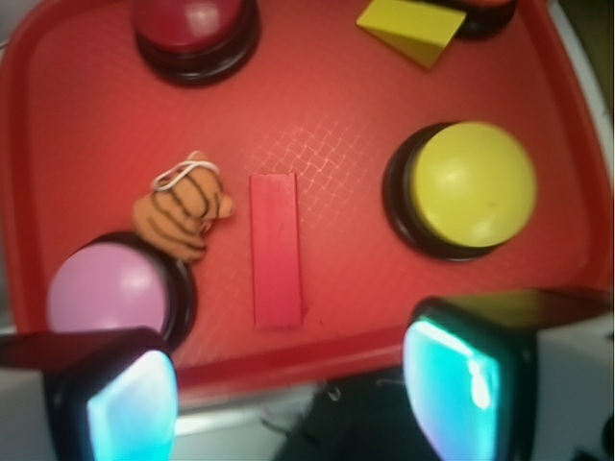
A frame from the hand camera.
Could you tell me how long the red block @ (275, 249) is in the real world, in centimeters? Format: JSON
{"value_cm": 9.6}

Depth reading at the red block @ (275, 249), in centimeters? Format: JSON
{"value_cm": 19.7}

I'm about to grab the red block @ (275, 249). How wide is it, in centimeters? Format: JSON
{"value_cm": 2.9}

